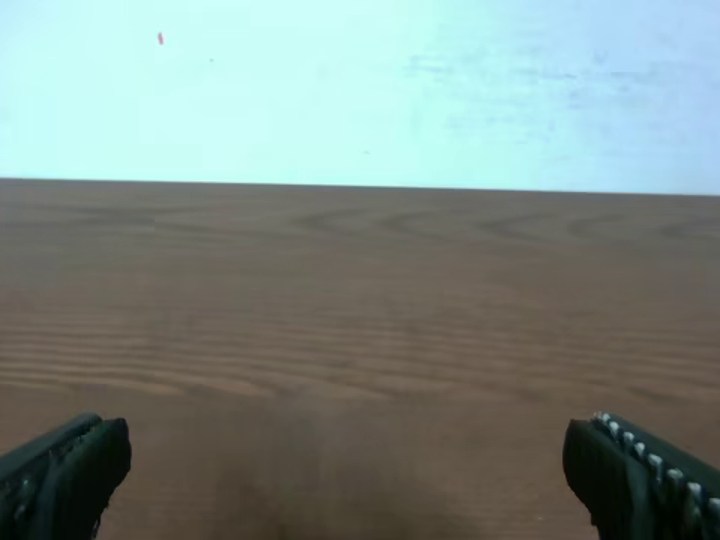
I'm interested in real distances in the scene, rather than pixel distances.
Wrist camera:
Prompt: Please compute the straight-line distance between the spot at (422, 483) and the spot at (281, 86). A rough figure will do. Answer in a sentence.
Response: The direct distance between the spot at (422, 483) and the spot at (281, 86) works out to 0.45 m.

Prompt: distance the spot at (237, 186) and the spot at (44, 513)
A rough figure will do. Answer in a sentence.
Response: The distance of the spot at (237, 186) from the spot at (44, 513) is about 0.56 m.

Prompt: The spot at (270, 285) is how far from the camera? A rough figure will do. Answer in a sentence.
Response: The spot at (270, 285) appears at a camera distance of 0.43 m.

Prompt: Could you estimate how far the spot at (237, 186) is from the camera? A rough figure will do. Answer in a sentence.
Response: The camera is separated from the spot at (237, 186) by 0.60 m.

Prompt: What's the depth of the spot at (281, 86) in this frame? A rough figure will do. Answer in a sentence.
Response: From the look of it, the spot at (281, 86) is 0.55 m from the camera.

Prompt: Between the spot at (33, 257) and the spot at (44, 513), which is further from where the shot was taken? Answer in a sentence.
Response: Comparing how far the spot at (44, 513) and the spot at (33, 257) are from the camera, the farther is the spot at (33, 257).

Prompt: Depth check: which is nearer the camera, the spot at (422, 483) or the spot at (665, 50)? Answer in a sentence.
Response: Of the spot at (422, 483) and the spot at (665, 50), the shallower in depth is the spot at (422, 483).

